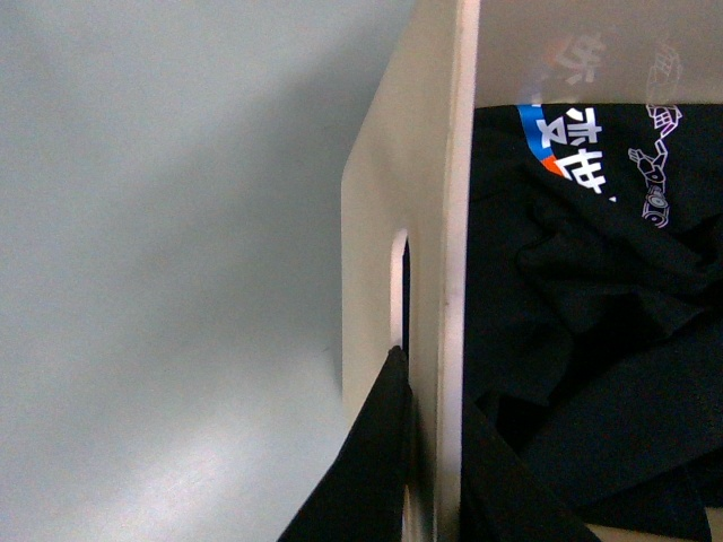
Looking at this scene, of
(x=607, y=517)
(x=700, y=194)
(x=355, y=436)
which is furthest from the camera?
(x=700, y=194)

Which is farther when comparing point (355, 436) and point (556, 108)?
point (556, 108)

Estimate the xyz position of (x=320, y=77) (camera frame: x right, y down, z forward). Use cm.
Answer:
(-3.0, -14.7, 32.8)

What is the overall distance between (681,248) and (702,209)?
3.1cm

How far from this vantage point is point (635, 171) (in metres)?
0.297

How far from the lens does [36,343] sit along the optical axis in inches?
12.00

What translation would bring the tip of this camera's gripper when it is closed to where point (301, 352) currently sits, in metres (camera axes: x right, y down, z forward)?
(-0.054, 0.036, 0.224)

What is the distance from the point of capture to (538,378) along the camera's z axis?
0.268m

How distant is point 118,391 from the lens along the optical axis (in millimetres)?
310

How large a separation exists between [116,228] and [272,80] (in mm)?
152

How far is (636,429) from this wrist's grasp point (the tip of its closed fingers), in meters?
0.214

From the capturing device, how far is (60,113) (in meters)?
0.310

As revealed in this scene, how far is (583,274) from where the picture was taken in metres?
0.289

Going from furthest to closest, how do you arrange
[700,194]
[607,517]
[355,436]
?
[700,194], [607,517], [355,436]

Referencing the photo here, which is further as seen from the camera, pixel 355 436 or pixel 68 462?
pixel 68 462

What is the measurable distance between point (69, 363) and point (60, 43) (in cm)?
22.1

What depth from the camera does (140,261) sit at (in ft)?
1.028

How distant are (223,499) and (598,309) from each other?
0.934 feet

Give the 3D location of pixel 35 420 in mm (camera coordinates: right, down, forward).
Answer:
(-222, 97, 304)

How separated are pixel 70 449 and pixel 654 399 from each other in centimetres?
37.2

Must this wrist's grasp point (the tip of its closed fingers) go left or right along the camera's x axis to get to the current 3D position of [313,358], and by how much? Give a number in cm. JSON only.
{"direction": "left", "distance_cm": 4.5}

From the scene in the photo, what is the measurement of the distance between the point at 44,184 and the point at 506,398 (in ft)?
1.104

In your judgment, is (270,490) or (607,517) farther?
(270,490)

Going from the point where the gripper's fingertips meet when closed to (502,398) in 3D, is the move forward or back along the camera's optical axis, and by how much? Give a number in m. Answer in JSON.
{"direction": "forward", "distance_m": 0.167}

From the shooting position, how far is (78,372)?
308 mm

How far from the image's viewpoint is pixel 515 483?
6.3cm

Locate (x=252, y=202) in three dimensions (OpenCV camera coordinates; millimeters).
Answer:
(-77, -54, 322)
